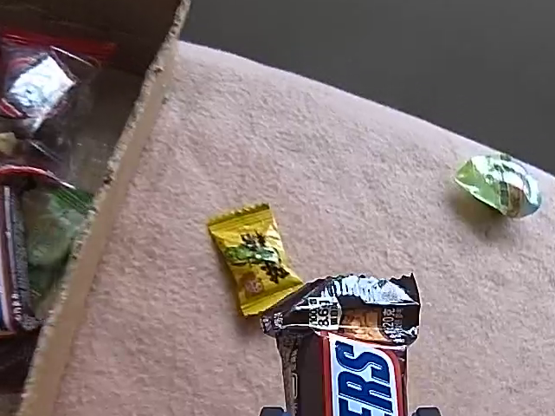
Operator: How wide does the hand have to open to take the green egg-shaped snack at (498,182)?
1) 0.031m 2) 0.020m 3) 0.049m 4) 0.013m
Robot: 3)
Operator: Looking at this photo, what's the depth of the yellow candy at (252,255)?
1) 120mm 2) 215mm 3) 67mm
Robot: 2)
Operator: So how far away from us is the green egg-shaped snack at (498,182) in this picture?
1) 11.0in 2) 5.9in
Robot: 1)
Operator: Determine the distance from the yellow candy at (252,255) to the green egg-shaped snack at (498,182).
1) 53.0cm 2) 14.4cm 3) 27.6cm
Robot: 2)
